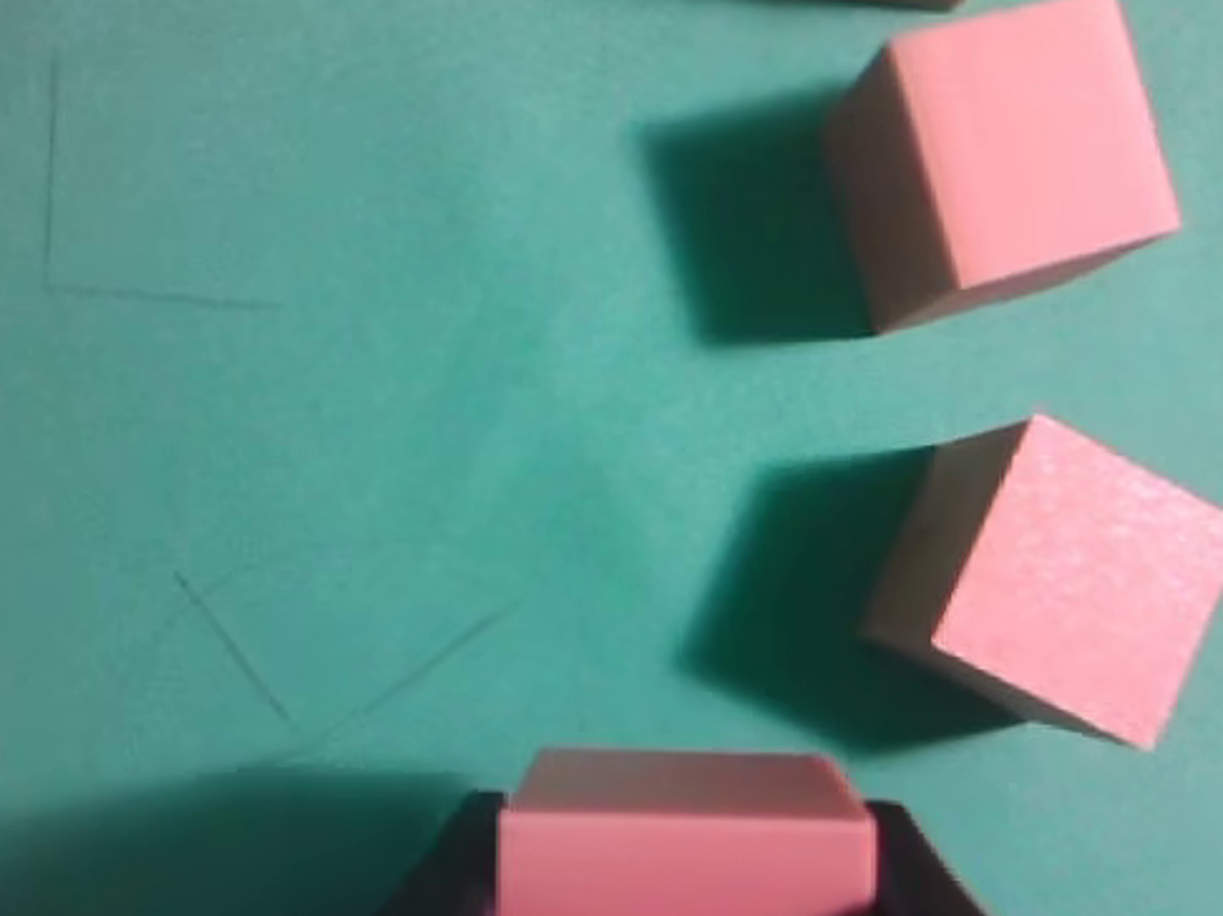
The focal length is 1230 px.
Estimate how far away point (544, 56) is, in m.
0.166
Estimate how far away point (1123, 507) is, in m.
0.145
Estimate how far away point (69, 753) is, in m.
0.153
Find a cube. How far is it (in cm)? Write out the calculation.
Position in the image: (995, 157)
Edge pixels: (841, 199), (1151, 112)
Span in the image = √((1151 − 841)² + (199 − 112)²) = 322 px
Actual span ≈ 4.0 cm
Distance = focal length × actual span / span in the image = 1230 × 4.0 / 322 = 15.3 cm
